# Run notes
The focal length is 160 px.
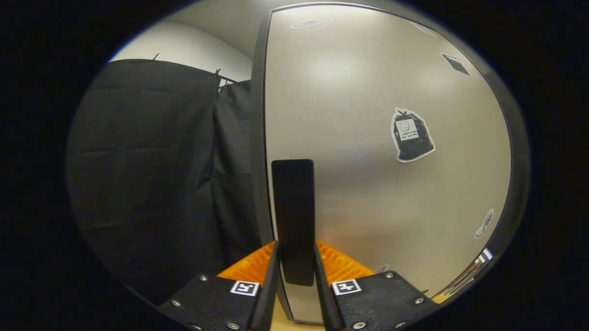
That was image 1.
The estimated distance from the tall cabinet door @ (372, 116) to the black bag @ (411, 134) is 3.8 cm.
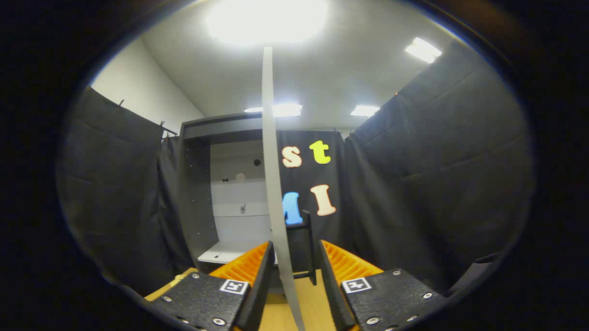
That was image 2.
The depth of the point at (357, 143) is 136.7 cm.
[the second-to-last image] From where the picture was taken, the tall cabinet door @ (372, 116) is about 11.1 cm away.
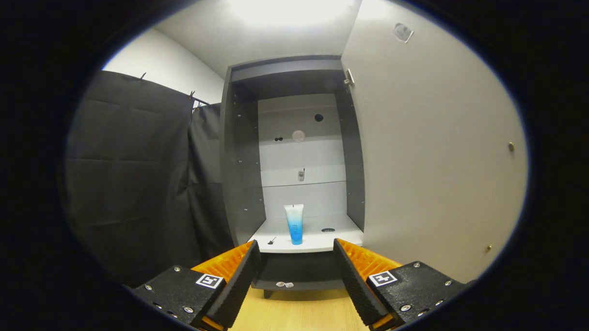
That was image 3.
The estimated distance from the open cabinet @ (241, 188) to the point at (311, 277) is 40.9 cm.
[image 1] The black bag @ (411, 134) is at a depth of 10.1 cm.
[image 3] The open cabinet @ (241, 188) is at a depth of 43.2 cm.
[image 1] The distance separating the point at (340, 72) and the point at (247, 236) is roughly 111.2 cm.
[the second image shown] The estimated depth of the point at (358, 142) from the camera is 135.4 cm.
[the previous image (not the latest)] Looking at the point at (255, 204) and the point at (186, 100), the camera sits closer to the point at (255, 204).
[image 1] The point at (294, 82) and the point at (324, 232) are 15.9 cm apart.
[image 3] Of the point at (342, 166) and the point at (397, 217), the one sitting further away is the point at (342, 166).
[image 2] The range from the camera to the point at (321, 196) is 133.0 cm.
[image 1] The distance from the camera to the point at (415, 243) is 10.2 cm.
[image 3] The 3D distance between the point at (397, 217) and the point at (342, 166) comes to 41.7 cm.
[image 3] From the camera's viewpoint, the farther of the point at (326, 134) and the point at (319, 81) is the point at (326, 134).
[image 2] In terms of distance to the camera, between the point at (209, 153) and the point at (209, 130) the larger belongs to the point at (209, 153).
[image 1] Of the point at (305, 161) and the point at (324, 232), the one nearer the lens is the point at (305, 161).
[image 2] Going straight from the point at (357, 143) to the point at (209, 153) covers 120.3 cm.
